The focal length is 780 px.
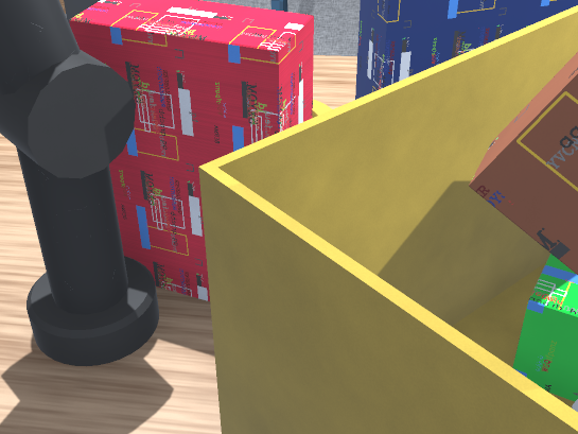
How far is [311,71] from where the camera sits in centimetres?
51.8

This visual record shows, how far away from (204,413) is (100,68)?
23.2 centimetres

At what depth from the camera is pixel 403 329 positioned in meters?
0.272

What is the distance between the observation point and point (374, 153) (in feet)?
1.364

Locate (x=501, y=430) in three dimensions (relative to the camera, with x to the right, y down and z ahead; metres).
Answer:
(0.068, 0.068, 0.253)

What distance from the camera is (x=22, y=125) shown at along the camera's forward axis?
16.81 inches

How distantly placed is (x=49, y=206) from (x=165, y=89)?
106 millimetres

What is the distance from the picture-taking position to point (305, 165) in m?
0.383

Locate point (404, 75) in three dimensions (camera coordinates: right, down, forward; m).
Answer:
(0.086, -0.106, 0.586)

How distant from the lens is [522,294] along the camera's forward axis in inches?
23.67

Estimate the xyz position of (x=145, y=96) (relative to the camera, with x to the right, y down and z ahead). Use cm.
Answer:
(-9.5, -8.0, 51.0)

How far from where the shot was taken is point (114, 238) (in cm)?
52.1

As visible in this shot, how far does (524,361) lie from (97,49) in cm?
34.7

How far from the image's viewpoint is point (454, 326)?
1.879 feet

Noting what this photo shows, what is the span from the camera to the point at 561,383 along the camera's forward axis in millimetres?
512
